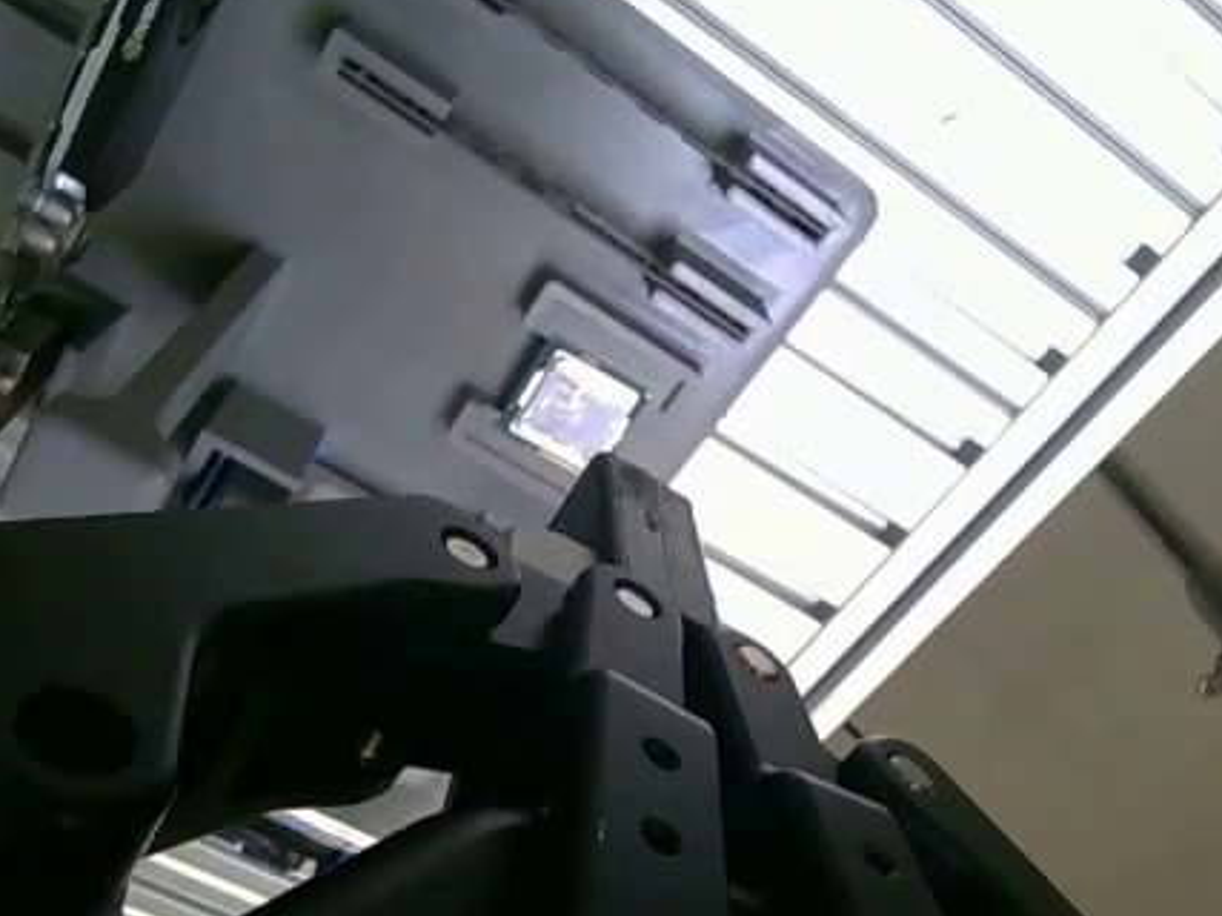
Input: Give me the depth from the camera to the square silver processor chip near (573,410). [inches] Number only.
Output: 14.1
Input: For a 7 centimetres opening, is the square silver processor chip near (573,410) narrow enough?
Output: Yes
